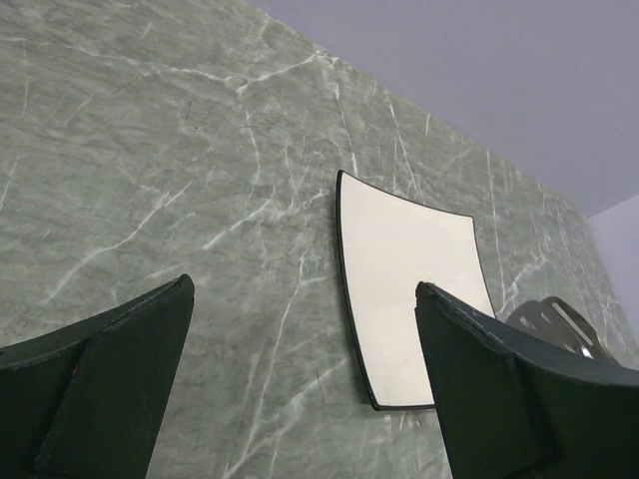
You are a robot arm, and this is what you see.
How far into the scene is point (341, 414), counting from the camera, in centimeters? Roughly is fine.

29 centimeters

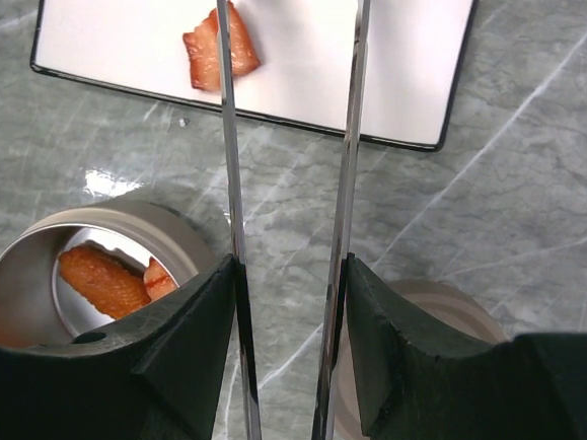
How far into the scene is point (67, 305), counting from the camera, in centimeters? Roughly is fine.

25 centimeters

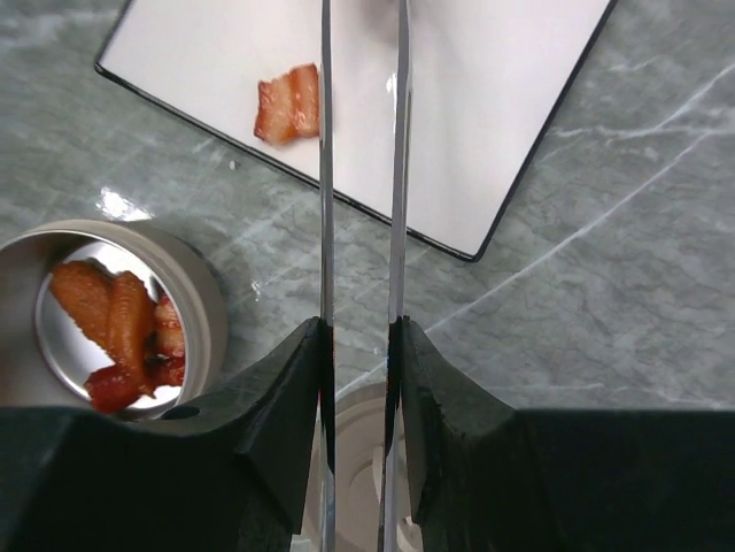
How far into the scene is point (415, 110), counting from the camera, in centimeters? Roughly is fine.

23 centimeters

